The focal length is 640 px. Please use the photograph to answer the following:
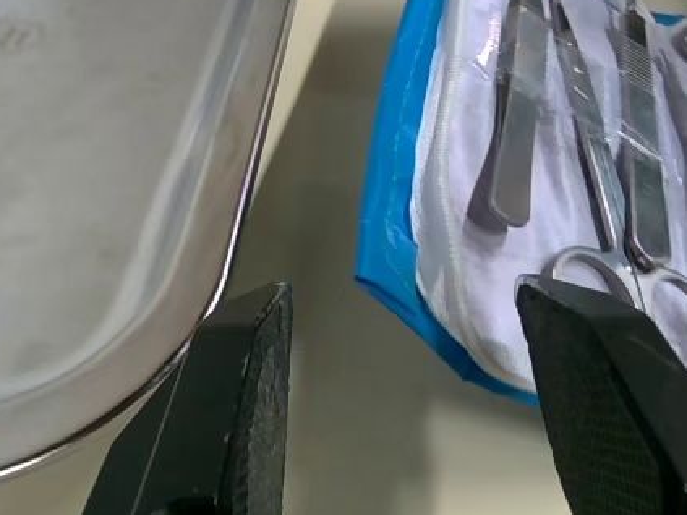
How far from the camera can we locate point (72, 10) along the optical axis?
226 mm

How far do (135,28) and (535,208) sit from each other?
6.49 inches

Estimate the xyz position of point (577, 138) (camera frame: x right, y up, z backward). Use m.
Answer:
(0.050, 0.025, -0.135)

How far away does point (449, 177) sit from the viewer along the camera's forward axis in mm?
110

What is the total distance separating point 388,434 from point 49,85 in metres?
0.156

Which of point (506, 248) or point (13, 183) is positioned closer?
point (506, 248)

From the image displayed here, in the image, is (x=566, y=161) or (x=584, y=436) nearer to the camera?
(x=584, y=436)

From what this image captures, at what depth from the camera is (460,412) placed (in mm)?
130

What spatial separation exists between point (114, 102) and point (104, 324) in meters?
0.084

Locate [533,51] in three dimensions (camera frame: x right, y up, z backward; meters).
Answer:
(0.042, 0.045, -0.138)

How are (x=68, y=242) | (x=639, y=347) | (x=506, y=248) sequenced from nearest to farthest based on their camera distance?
(x=639, y=347)
(x=506, y=248)
(x=68, y=242)

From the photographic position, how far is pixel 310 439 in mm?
126

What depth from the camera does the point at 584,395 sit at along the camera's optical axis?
0.251 ft

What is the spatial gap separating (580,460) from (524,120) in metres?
0.072

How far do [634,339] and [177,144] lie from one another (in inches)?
5.49

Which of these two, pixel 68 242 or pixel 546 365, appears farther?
pixel 68 242

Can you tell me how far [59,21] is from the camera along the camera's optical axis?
0.222 meters

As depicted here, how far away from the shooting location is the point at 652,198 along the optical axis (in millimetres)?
141

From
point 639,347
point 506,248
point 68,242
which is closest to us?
point 639,347

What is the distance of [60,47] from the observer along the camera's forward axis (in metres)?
0.214

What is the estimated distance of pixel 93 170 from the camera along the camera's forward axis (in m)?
0.179

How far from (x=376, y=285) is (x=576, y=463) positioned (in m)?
0.039

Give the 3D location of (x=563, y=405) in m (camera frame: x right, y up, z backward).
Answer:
(0.029, -0.019, -0.084)
